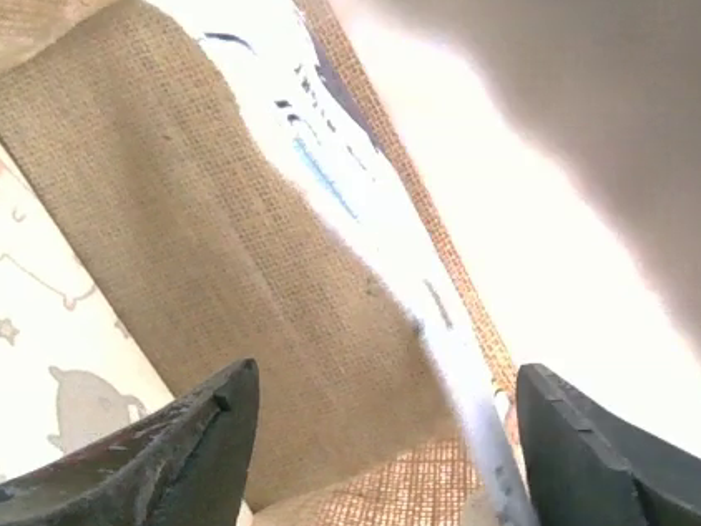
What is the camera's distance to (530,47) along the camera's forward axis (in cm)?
23.1

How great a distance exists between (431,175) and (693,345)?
129 mm

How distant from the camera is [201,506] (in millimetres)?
97

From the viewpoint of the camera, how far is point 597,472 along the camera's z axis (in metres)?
0.08

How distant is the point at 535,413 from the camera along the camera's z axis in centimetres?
11.2

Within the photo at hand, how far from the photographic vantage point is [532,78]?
0.23 meters

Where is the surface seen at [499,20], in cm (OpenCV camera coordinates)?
(5.3, -8.6, 22.9)

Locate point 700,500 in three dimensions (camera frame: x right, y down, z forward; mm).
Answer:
(37, 25, 65)

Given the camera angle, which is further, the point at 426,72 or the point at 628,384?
the point at 628,384

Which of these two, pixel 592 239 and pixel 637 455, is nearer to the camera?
pixel 637 455

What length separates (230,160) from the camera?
0.25 meters

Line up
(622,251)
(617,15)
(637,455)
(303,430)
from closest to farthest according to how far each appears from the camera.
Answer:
(637,455) → (617,15) → (622,251) → (303,430)

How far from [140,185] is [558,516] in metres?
0.20

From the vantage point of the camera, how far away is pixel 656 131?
0.770 ft

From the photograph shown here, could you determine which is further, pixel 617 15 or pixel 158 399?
pixel 158 399

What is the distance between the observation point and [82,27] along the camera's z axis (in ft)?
0.78

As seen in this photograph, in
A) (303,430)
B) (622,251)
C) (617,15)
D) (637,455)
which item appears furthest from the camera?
(303,430)

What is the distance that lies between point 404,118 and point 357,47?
0.03 meters

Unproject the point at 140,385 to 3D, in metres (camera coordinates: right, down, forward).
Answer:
(-0.081, 0.048, 0.259)

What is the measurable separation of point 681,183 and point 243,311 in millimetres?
177

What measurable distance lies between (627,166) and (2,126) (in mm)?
232

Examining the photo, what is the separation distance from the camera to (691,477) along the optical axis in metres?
0.07

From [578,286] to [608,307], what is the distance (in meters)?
0.02
